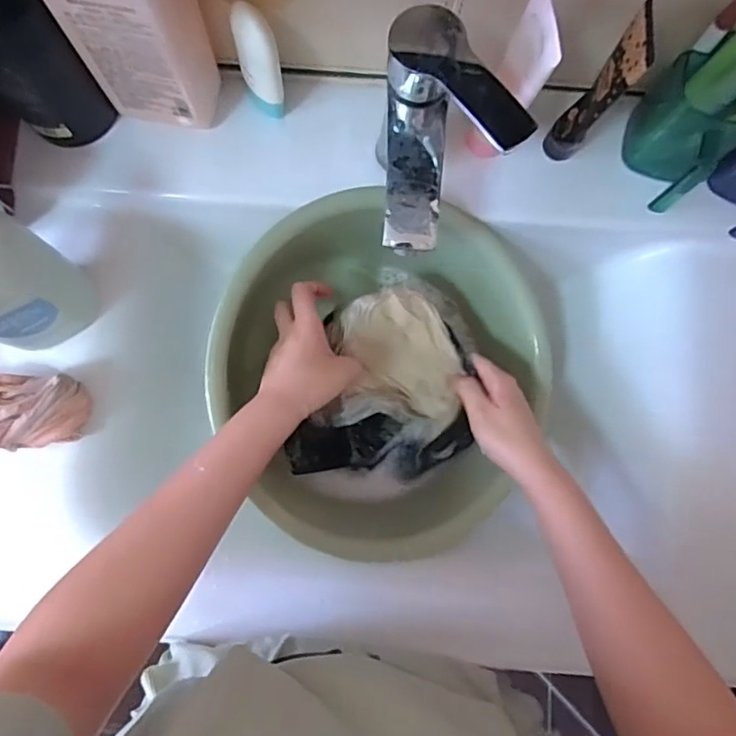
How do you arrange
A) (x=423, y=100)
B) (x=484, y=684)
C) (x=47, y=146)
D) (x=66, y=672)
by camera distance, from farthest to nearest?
(x=47, y=146), (x=484, y=684), (x=423, y=100), (x=66, y=672)

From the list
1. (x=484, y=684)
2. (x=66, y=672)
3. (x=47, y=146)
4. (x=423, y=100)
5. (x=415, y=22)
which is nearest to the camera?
(x=66, y=672)

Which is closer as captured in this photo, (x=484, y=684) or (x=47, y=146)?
(x=484, y=684)

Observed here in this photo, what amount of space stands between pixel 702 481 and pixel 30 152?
660mm

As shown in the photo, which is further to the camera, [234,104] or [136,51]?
[234,104]

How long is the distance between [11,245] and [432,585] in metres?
0.40

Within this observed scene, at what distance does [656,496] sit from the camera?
526mm

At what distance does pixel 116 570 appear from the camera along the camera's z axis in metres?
0.33

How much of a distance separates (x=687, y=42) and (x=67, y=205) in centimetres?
54.3

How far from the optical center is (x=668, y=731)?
34.8cm

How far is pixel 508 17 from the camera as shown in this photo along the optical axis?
43.6cm

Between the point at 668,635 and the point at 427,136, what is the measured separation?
14.71 inches

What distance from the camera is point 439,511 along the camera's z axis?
512mm

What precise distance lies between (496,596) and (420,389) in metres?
0.18

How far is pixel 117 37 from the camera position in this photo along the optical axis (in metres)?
0.38

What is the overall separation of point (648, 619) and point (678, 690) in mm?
40

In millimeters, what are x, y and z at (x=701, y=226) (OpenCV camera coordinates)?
(291, -124, 514)

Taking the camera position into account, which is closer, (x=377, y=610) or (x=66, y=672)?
(x=66, y=672)

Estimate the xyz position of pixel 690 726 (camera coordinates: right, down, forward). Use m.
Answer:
(0.184, 0.205, 0.343)

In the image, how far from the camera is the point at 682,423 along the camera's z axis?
0.52 meters

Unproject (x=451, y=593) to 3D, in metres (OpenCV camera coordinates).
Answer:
(0.066, 0.180, 0.464)

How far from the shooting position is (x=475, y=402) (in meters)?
0.48

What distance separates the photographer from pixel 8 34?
381mm
